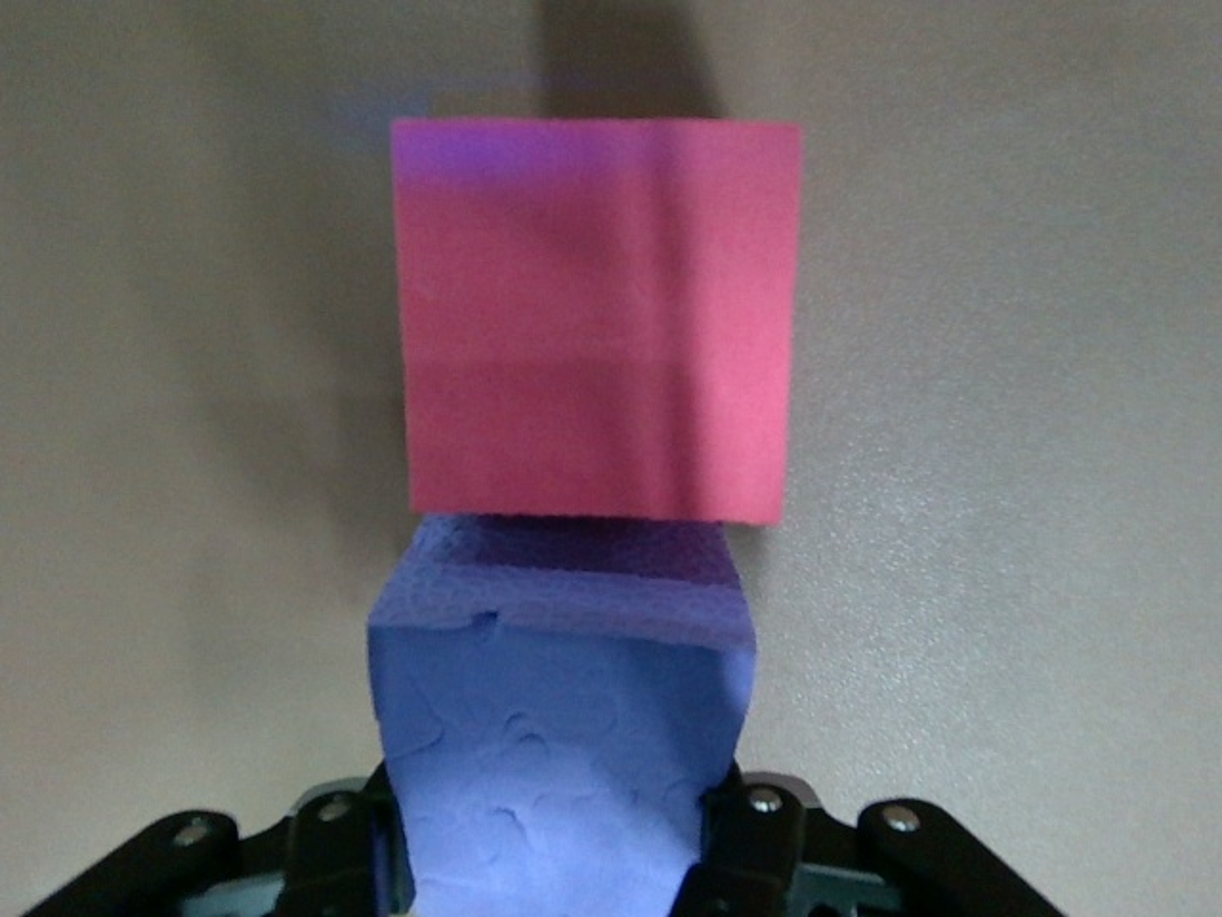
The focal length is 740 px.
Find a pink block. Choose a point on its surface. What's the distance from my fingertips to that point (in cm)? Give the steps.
Where the fingertips would meet: at (566, 730), depth ≈ 16.4 cm
Pink block: at (596, 268), depth ≈ 10.6 cm
Ahead = object depth - fingertip depth = 10.6 - 16.4 = -5.8 cm
Right of the fingertips ≈ 0.8 cm
Down from the fingertips ≈ -8.7 cm
Straight-line distance = √(ahead² + right² + down²) = √((-5.8)² + 0.8² + (-8.7)²) = 10.5 cm
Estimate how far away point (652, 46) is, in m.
0.157
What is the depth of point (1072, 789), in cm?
18.2
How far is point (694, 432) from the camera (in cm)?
11.0
